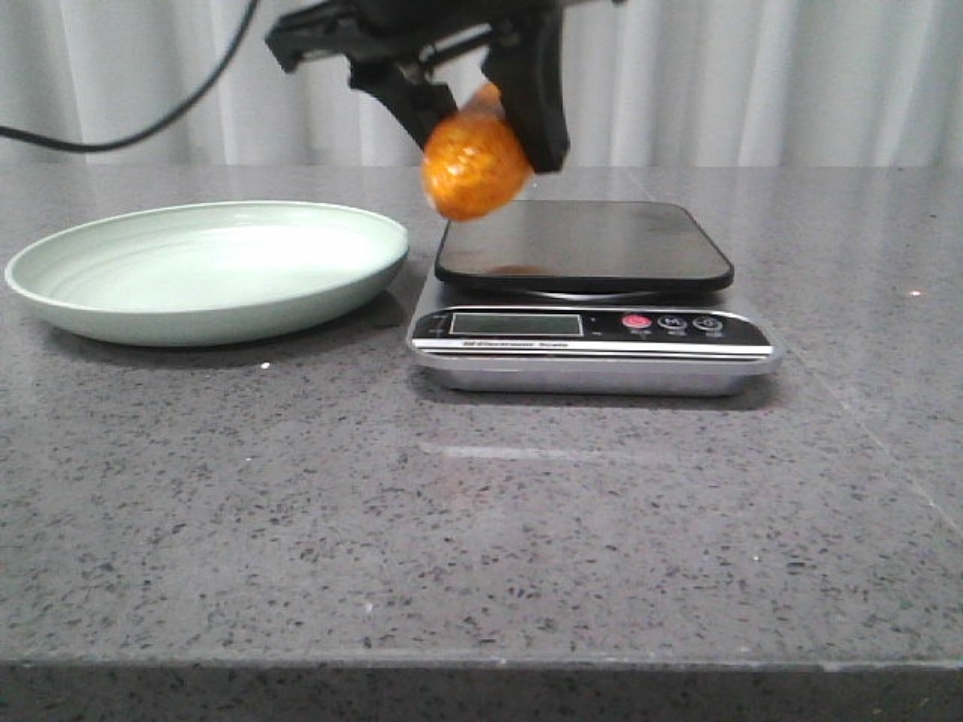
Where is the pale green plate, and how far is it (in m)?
(152, 273), 0.442 m
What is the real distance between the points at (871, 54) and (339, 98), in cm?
56.4
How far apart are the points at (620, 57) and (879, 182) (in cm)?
29.8
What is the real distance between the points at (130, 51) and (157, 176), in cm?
12.4
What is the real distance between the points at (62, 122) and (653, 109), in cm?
65.3
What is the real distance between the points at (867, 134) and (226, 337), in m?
0.736
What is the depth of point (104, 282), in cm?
41.7
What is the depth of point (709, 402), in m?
0.288
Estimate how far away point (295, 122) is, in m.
0.782
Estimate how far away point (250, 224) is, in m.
0.480
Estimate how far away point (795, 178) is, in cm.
83.4
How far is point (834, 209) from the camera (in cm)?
83.5
